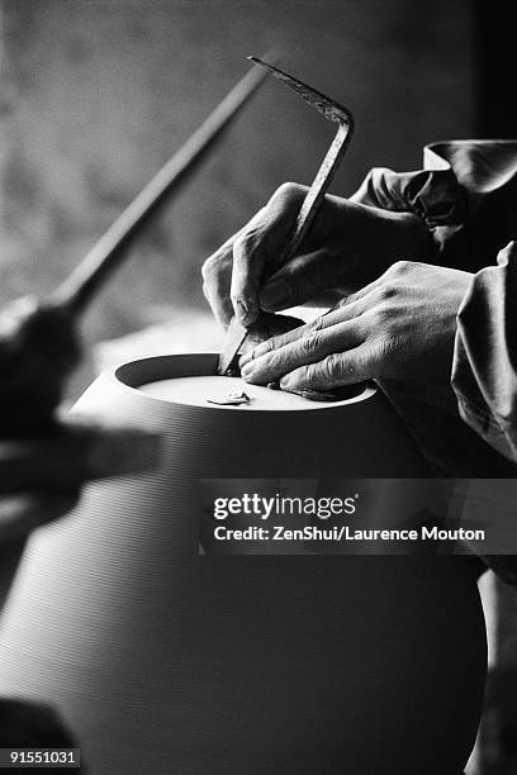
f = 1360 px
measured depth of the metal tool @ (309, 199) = 914mm.
